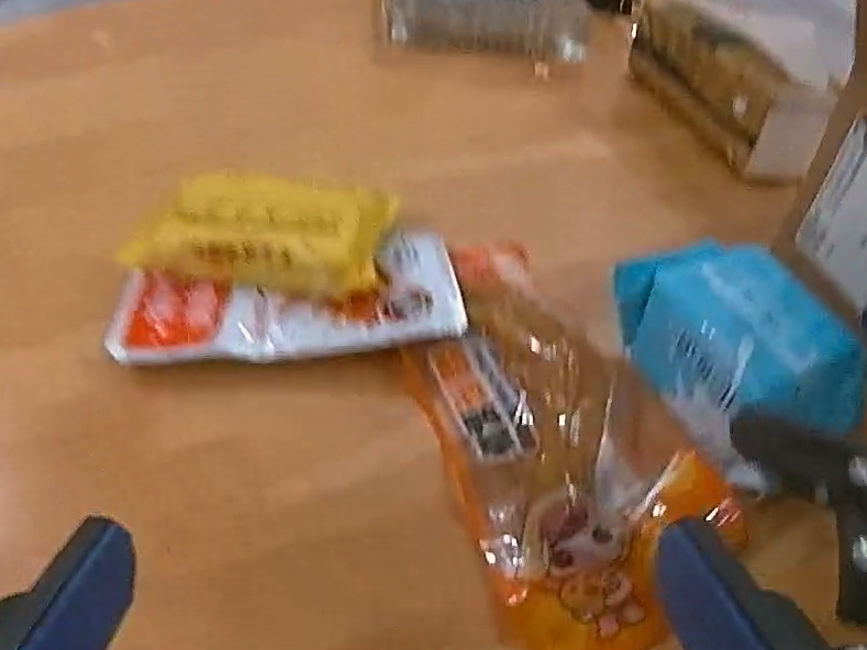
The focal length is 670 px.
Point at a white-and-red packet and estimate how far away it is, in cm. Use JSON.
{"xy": [169, 321], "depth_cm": 23.9}
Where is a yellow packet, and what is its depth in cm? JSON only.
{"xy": [262, 232], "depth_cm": 25.2}
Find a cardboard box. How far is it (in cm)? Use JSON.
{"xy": [743, 78], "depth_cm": 35.0}
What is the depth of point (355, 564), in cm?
18.7
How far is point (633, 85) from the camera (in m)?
0.461
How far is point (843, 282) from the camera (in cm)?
26.2
